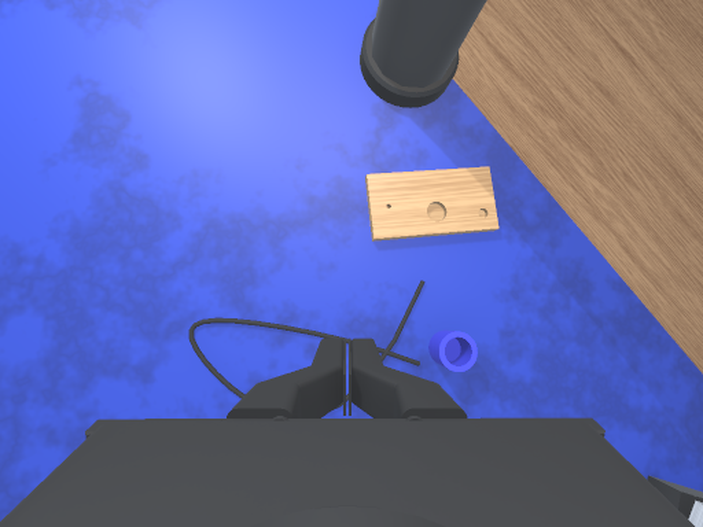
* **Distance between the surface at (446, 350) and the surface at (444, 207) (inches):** 5 inches
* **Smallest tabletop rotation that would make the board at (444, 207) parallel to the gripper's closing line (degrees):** 6°
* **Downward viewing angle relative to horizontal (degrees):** 81°
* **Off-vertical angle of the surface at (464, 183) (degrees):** 90°
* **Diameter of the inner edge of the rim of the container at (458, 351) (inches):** 1 inch
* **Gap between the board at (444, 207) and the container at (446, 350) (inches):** 3 inches
